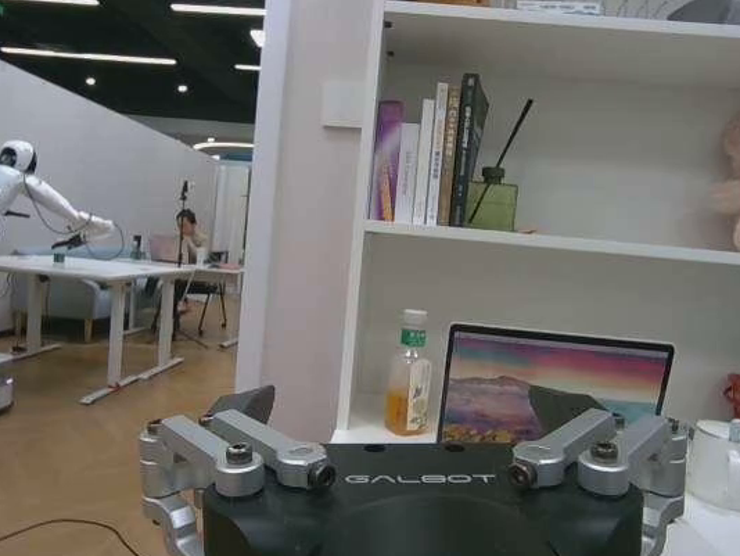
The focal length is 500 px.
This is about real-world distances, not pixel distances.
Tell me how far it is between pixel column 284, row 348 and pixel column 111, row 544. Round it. 1.09 m
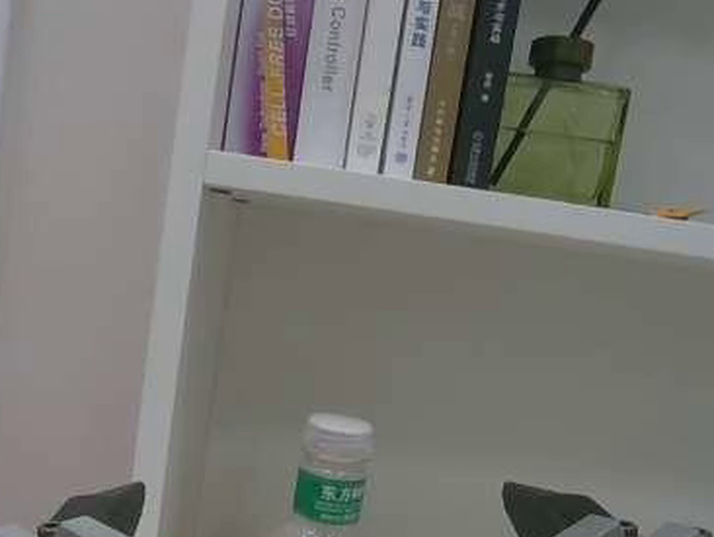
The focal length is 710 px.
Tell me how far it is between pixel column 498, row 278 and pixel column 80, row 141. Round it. 0.35 m
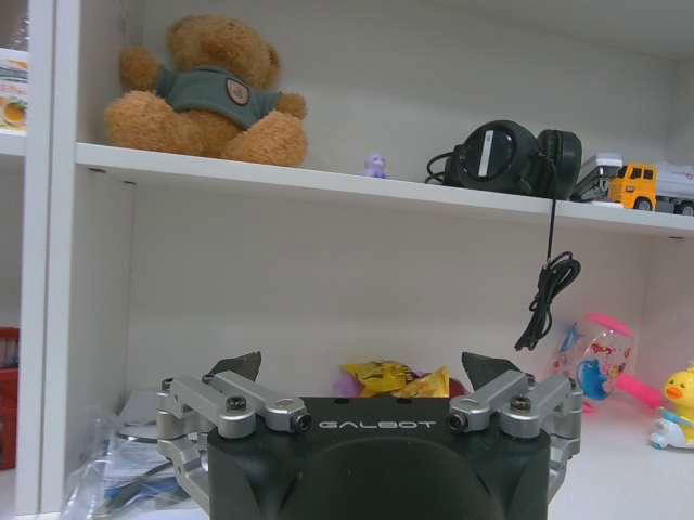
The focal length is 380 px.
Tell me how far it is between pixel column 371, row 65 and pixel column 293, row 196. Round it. 0.26 m
